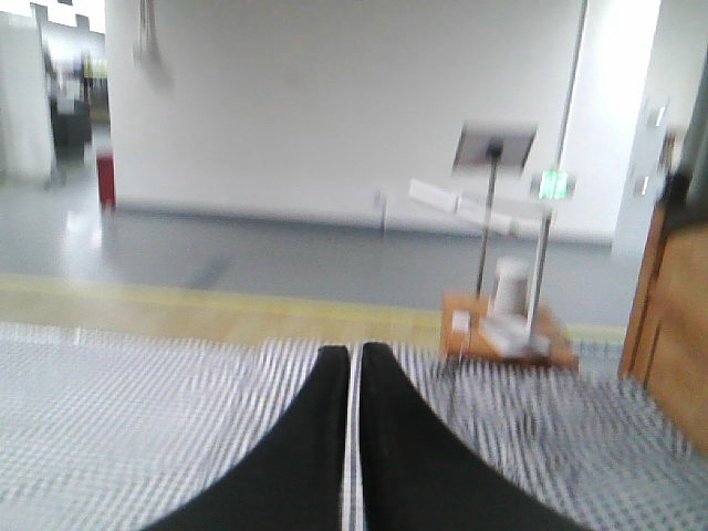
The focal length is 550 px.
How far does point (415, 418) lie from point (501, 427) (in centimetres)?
122.6

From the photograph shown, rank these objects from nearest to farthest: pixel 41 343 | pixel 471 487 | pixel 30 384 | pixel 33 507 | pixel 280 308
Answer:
pixel 471 487
pixel 33 507
pixel 30 384
pixel 41 343
pixel 280 308

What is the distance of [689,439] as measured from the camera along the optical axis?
120.1 cm

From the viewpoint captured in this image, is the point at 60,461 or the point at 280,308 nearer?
the point at 60,461

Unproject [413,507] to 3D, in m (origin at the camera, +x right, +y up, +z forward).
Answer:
(0.006, -0.029, 0.062)

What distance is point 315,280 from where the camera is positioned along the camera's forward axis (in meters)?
3.577

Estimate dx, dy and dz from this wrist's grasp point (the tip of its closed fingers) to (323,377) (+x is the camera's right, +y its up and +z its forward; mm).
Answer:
(-6, 7, -21)

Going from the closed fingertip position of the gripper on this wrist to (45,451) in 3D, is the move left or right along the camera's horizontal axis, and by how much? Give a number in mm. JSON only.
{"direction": "left", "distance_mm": 640}

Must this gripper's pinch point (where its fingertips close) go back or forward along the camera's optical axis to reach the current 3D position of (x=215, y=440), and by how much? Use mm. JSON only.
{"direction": "forward", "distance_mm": 999}

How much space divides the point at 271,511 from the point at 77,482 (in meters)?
1.197

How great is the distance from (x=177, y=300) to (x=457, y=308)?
183.4 cm

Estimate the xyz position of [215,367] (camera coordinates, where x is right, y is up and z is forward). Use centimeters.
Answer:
(-38.2, -32.4, 148.9)

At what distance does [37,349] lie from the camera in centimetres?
156.7

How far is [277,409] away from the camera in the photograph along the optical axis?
122.1cm

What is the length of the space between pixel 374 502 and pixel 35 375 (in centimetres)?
160.5

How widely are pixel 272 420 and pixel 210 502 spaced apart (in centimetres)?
117.5

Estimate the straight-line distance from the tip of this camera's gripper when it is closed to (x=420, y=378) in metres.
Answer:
1.267

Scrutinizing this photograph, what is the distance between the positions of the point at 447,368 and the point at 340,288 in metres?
2.030

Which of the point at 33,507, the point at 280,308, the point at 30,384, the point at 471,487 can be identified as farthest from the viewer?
the point at 280,308

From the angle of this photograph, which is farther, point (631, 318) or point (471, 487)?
point (631, 318)

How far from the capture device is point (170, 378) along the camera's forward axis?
1434mm

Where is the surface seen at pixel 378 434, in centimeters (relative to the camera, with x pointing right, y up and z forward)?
(0.3, -2.8, 8.4)

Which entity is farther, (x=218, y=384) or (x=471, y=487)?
(x=218, y=384)

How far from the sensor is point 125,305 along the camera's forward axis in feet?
10.107

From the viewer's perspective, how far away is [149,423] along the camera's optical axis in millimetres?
1245

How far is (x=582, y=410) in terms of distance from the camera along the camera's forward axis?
4.327 feet

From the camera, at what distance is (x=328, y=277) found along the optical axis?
3.651m
